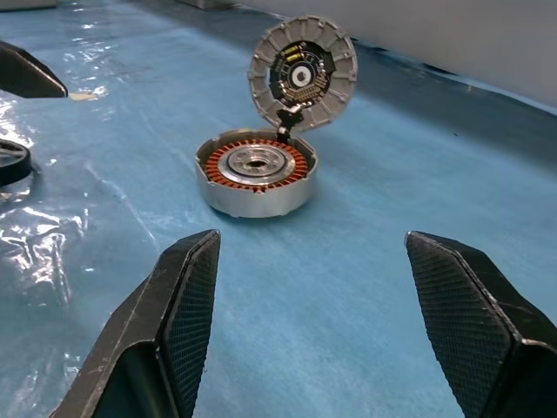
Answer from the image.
* **the point at (164, 380) camera range (cm):** 6.2
* **distance from camera to the point at (385, 162) (cm):** 32.8
* **the point at (20, 196) depth (cm):** 26.4
* **distance from the point at (385, 162) to the point at (325, 353) (cm):** 20.7
* **direct distance the point at (20, 196)–the point at (175, 385) (cm):** 27.3
* **the point at (218, 186) depth (cm):** 23.9
